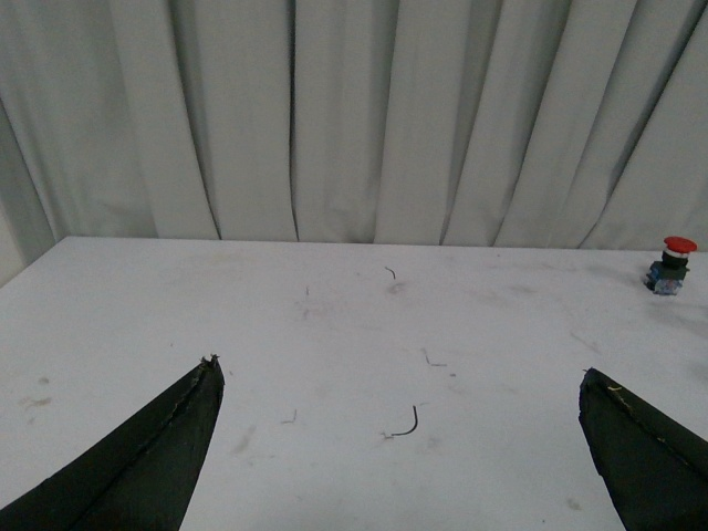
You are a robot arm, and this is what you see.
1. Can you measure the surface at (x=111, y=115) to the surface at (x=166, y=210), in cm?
about 14.4 centimeters
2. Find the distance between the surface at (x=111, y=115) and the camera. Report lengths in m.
about 0.571 meters
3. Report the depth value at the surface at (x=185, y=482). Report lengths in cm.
about 8.5 centimeters
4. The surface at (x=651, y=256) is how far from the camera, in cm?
about 70.9 centimeters
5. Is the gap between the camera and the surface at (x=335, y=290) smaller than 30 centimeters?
nope
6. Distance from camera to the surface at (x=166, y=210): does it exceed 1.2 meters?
nope
